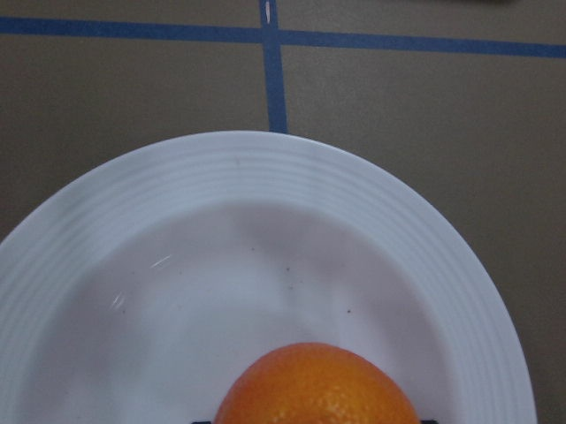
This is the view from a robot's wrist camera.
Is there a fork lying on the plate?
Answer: No, there is no fork lying on the plate.
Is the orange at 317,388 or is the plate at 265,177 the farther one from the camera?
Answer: the plate
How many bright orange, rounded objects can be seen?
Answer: There is one bright orange, rounded object.
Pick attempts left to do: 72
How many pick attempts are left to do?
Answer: There are 72 pick attempts left to do.
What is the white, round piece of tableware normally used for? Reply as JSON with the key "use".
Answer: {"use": "serving or holding food"}
